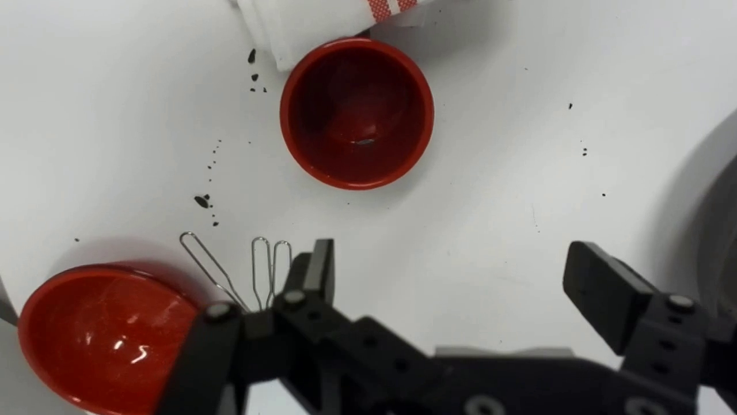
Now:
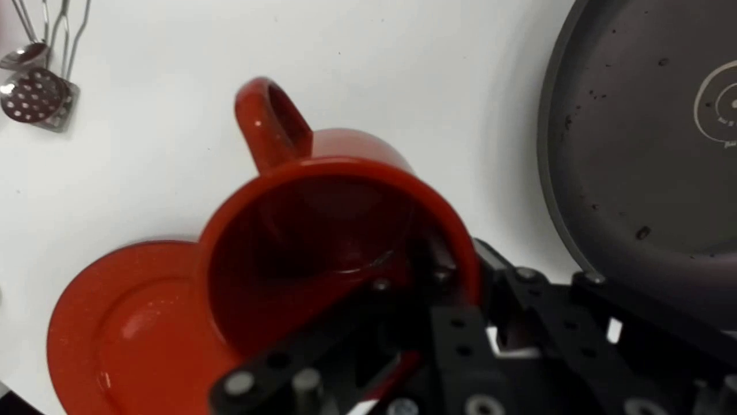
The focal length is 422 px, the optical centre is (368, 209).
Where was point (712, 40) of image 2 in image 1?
out of view
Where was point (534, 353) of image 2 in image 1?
on the gripper
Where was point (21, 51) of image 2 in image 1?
hidden
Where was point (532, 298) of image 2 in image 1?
on the gripper
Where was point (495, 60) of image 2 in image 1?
[638, 239]
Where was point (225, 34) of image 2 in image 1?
[407, 275]
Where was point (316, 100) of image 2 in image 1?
[491, 301]
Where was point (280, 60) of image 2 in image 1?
[455, 281]
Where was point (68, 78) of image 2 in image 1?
hidden
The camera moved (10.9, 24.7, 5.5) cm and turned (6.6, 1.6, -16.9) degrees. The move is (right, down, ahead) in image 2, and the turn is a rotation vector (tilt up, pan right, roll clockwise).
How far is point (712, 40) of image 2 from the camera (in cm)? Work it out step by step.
Same point in image 1: out of view, so can't triangulate
Estimated depth ≈ 29.6 cm
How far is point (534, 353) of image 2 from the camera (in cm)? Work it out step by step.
Same point in image 1: it moves with the camera, so can't triangulate
Estimated depth ≈ 9.7 cm
